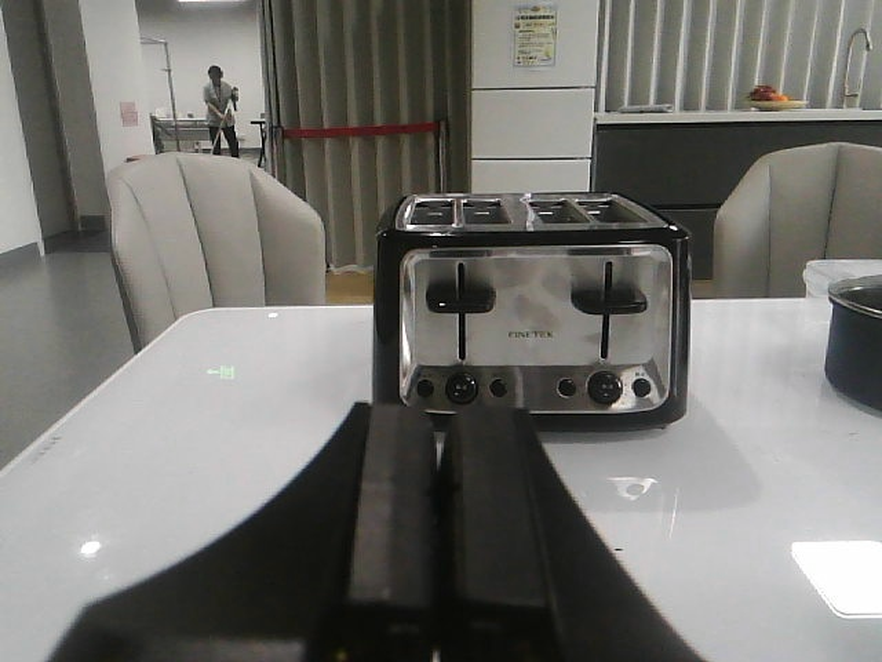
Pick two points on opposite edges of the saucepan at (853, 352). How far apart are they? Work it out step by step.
Real span ≈ 12.2 cm
Opposite edges: (853, 279), (853, 399)
Apparent span = 399 − 279 = 120 px
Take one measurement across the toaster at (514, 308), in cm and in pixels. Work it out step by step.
Real span ≈ 24.8 cm
Opposite edges: (376, 306), (688, 312)
Apparent span = √((688 − 376)² + (312 − 306)²) = 312 px
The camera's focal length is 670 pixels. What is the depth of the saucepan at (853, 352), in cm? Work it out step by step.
Depth = focal length × real span ÷ apparent span = 670 × 12.2 ÷ 120 = 68.1 cm
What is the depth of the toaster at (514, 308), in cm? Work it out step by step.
Depth = focal length × real span ÷ apparent span = 670 × 24.8 ÷ 312 = 53.3 cm
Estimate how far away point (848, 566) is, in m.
0.41
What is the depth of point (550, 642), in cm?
7.0
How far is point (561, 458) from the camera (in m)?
0.54
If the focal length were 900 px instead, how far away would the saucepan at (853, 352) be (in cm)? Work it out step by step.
Depth = focal length × real span ÷ apparent span = 900 × 12.2 ÷ 120 = 91.5 cm
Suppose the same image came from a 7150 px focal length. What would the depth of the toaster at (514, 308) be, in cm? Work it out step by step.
Depth = focal length × real span ÷ apparent span = 7150 × 24.8 ÷ 312 = 568.3 cm
